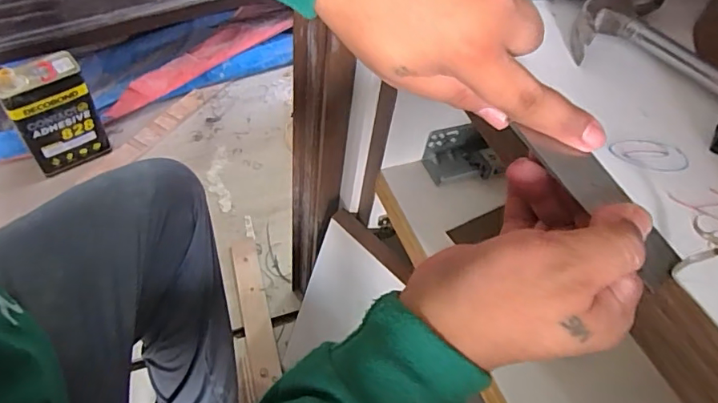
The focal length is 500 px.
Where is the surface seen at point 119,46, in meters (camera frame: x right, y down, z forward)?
(-0.706, -0.457, 1.412)

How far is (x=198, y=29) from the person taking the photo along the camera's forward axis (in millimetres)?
1479

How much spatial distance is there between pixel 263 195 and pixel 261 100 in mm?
342

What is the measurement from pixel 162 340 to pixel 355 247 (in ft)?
0.998

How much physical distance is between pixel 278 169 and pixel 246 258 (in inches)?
10.64

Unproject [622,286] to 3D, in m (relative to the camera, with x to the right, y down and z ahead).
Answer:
(0.116, 0.038, 0.233)

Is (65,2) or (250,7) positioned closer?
(65,2)

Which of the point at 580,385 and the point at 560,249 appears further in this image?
the point at 580,385

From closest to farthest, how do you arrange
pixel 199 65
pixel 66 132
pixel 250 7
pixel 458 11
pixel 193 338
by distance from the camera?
pixel 458 11
pixel 193 338
pixel 66 132
pixel 199 65
pixel 250 7

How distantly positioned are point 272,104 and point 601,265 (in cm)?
122.4

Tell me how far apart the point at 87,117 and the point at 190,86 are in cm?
30.4

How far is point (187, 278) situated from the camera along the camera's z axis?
2.136ft

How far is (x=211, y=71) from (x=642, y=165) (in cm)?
122.4

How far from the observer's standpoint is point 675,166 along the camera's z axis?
300mm

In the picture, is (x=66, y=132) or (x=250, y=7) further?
(x=250, y=7)

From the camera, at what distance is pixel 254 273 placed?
1010mm

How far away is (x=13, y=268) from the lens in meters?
0.490

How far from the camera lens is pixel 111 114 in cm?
121.6

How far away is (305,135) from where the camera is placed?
2.148 ft

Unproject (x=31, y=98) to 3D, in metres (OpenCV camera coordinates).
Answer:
(-0.677, -0.212, 0.976)

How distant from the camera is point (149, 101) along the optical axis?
1262 mm

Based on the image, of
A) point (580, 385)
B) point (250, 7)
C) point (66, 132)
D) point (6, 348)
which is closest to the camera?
point (6, 348)

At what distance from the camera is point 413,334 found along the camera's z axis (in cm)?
23.6
